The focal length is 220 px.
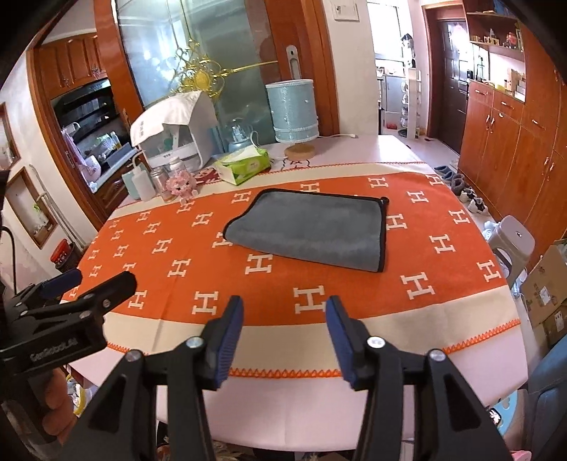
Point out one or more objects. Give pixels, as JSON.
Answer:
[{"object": "stool", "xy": [514, 241]}]

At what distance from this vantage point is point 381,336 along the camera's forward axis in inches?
10.05

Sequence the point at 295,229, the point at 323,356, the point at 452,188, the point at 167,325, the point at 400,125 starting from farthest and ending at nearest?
1. the point at 400,125
2. the point at 452,188
3. the point at 295,229
4. the point at 167,325
5. the point at 323,356

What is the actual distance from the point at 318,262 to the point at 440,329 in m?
0.227

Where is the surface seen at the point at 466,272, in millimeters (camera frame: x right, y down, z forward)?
(321, 50, 281)

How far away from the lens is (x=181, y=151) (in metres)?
0.662

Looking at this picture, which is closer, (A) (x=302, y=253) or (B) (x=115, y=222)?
(A) (x=302, y=253)

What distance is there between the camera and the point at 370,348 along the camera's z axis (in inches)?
3.11

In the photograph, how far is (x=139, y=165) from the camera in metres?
0.630

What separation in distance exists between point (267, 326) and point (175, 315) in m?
0.169

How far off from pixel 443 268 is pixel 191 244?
50.7 cm

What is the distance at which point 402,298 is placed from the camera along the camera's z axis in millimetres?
285

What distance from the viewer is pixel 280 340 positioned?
28.0cm

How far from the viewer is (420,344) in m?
0.231

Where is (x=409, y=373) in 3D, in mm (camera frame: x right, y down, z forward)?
(52, 54, 67)

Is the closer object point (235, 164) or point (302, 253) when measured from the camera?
point (302, 253)

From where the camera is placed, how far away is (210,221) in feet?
1.631

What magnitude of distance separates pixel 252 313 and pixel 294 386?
0.420 ft
